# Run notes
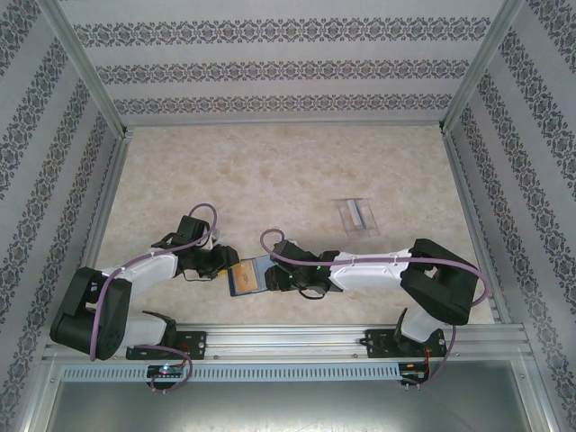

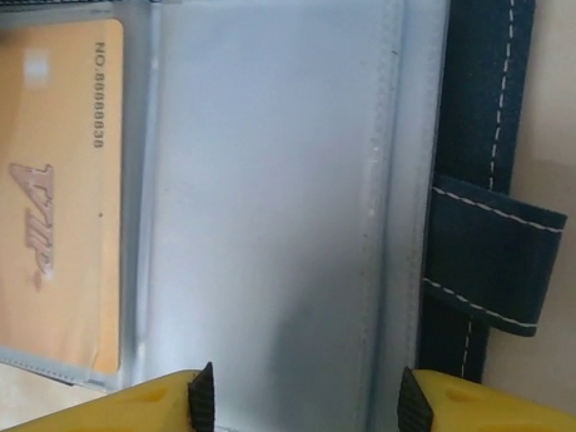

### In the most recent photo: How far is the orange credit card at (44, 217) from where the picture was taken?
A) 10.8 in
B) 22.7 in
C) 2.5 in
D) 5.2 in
D

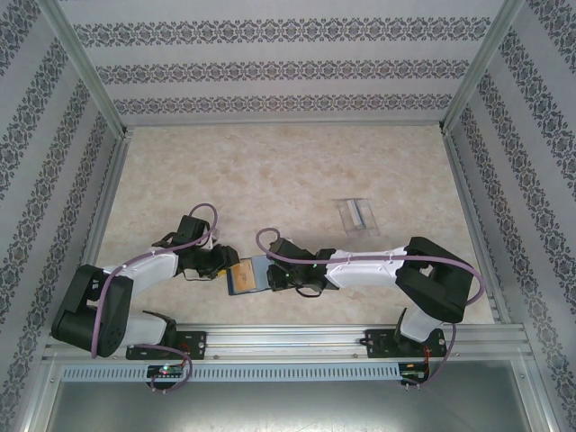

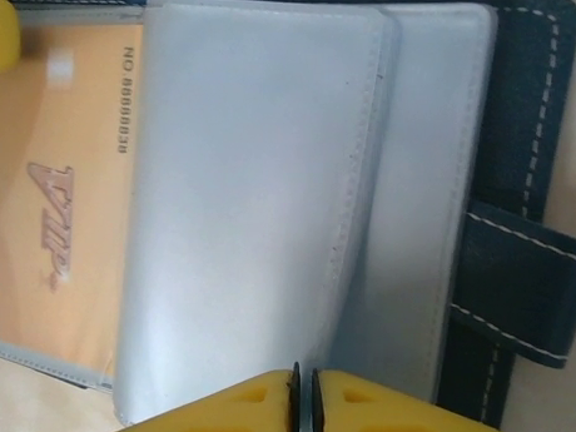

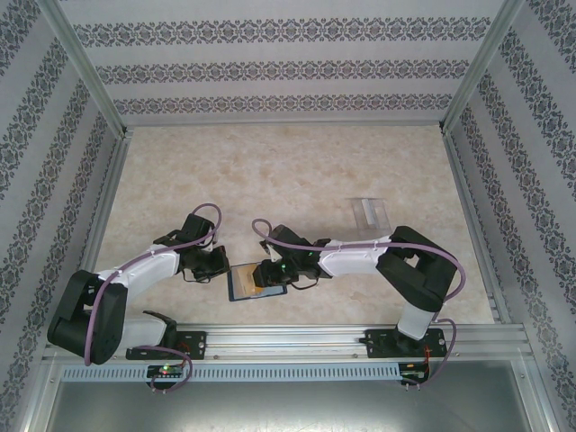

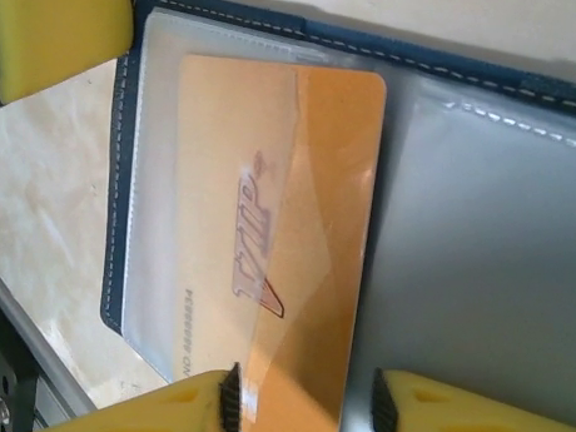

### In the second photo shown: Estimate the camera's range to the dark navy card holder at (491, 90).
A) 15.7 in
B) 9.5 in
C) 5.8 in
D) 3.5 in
D

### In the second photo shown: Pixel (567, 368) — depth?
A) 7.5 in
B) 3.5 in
B

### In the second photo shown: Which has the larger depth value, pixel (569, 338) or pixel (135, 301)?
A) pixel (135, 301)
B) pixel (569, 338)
A

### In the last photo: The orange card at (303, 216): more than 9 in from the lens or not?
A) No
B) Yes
A

